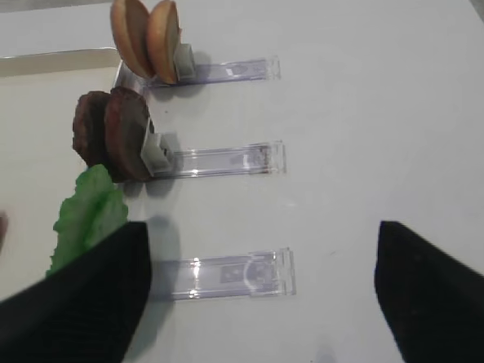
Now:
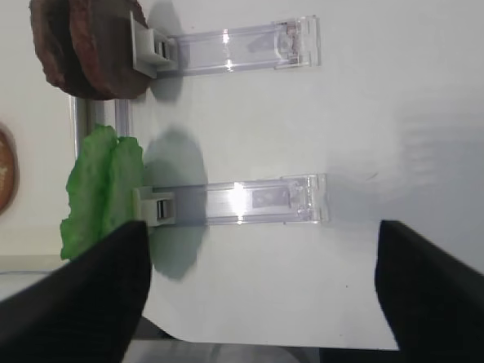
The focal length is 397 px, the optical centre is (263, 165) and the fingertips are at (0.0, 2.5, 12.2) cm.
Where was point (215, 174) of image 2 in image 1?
[189, 254]
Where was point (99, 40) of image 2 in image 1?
[124, 119]
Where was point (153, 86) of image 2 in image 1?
[147, 185]
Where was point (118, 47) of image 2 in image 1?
[134, 135]
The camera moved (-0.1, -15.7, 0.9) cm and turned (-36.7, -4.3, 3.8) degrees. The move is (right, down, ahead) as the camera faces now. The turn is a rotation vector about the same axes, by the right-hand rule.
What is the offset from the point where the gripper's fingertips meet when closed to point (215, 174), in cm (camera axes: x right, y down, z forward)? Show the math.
Same point in image 1: (189, 254)
Lens distortion: small
Corrected for the turn = (189, 254) rotated by (36.7, 4.3, -3.8) degrees = (214, -8)
Shift in y = -8 - 174 = -182 px
Pixels from centre = -8 - 165 = -173 px
Depth = (focal length × move down - pixels from centre × move ahead) / shift = (397 × (-15.7) - (-173) × 0.9) / (-182) = (-6232.9 - (-155.7)) / (-182) = -6077.2 / (-182) = 33.4 cm
Right of the camera = (x - centre x) × depth / focal length = (215 - 263) × 33.4 / 397 = -4.0 cm
Down from the camera = (y - centre y) × depth / focal length = (174 - 165) × 33.4 / 397 = 0.8 cm
Offset = (right, down, depth) - fingertips = (-4.0, 0.8, 33.4) - (0.0, 2.5, 12.2) = (-4.0, -1.7, 21.2) cm
Would closing now pinch that exact spot? no
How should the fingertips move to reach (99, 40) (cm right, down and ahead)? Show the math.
Same point in image 1: (124, 119)
Lens distortion: small
Corrected for the turn = (124, 119) rotated by (36.7, 4.3, -3.8) degrees = (102, -188)
Shift in y = -188 - 40 = -228 px
Pixels from centre = -188 - 165 = -353 px
Depth = (focal length × move down - pixels from centre × move ahead) / shift = (397 × (-15.7) - (-353) × 0.9) / (-228) = (-6232.9 - (-317.7)) / (-228) = -5915.2 / (-228) = 25.9 cm
Right of the camera = (x - centre x) × depth / focal length = (99 - 263) × 25.9 / 397 = -10.7 cm
Down from the camera = (y - centre y) × depth / focal length = (40 - 165) × 25.9 / 397 = -8.2 cm
Offset = (right, down, depth) - fingertips = (-10.7, -8.2, 25.9) - (0.0, 2.5, 12.2) = (-10.7, -10.7, 13.7) cm
Would closing now pinch that exact spot? no
